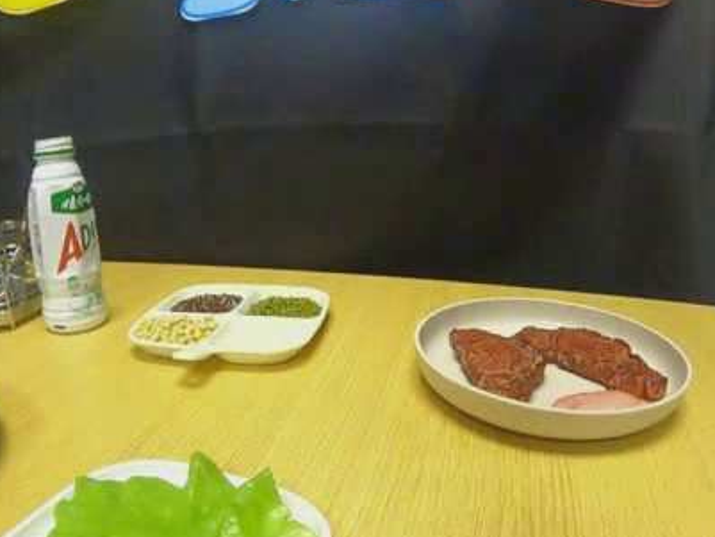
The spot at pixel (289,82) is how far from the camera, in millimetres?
689 millimetres
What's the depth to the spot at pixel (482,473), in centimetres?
29.1 centimetres
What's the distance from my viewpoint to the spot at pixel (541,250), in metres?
0.641 metres
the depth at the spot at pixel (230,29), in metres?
0.699 metres
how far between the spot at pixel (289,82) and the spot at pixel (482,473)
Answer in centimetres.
57.7 centimetres
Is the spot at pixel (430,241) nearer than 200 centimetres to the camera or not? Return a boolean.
true
